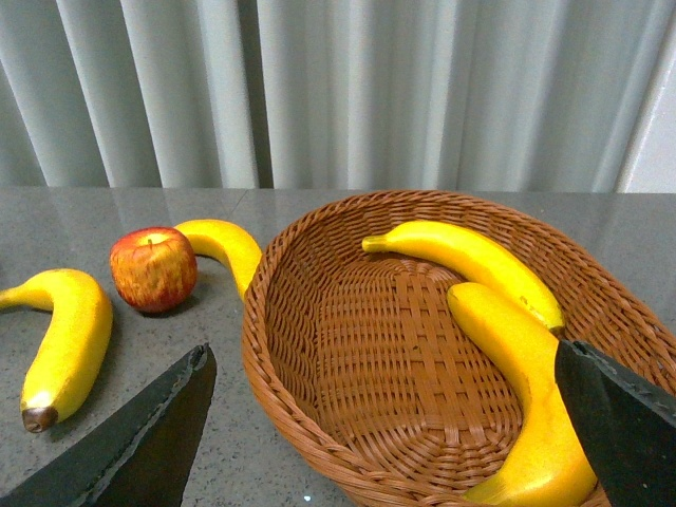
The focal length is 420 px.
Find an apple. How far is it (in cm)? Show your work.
Pixel: (153, 261)
Opposite edges: (141, 229), (167, 309)
Size in pixels = sqrt((167 - 141)^2 + (309 - 229)^2) = 84 px
Real size ≈ 7.4 cm
Distance = focal length * real size / size in pixels = 420 * 7.4 / 84 = 37.0 cm
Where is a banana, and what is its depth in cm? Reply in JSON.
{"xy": [61, 374], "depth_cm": 26.9}
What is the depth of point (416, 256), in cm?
41.1
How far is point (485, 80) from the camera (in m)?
0.58
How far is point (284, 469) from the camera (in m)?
0.24
